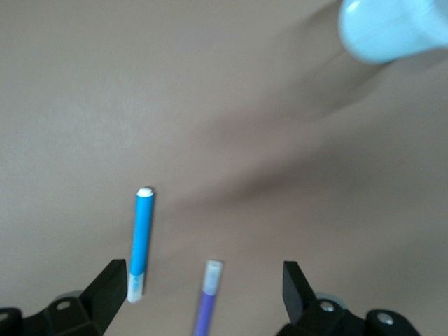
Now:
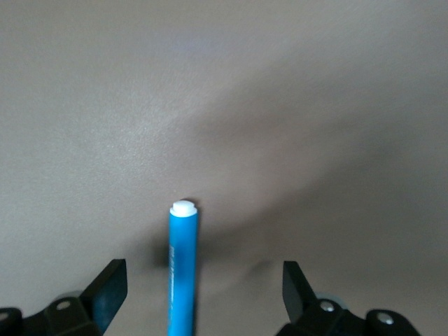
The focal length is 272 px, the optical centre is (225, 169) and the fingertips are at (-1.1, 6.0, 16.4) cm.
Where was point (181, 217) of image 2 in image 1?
[143, 197]
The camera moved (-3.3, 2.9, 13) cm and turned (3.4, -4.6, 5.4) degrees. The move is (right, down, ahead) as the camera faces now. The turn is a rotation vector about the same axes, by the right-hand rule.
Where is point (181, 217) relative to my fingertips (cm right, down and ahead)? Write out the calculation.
Same point in image 1: (143, 197)
Lens distortion: small, but the shift is too small to rely on once the turn is undone
Estimated depth ~ 15.2 cm
Right of the camera = (x - centre x) * depth / focal length = (181 - 225) * 15.2 / 272 = -2.5 cm
Down from the camera = (y - centre y) * depth / focal length = (217 - 169) * 15.2 / 272 = 2.7 cm
Offset = (right, down, depth) - fingertips = (-2.5, 2.7, 15.2) - (-1.1, 6.0, 16.4) = (-1.4, -3.3, -1.2) cm
Between the fingers? no
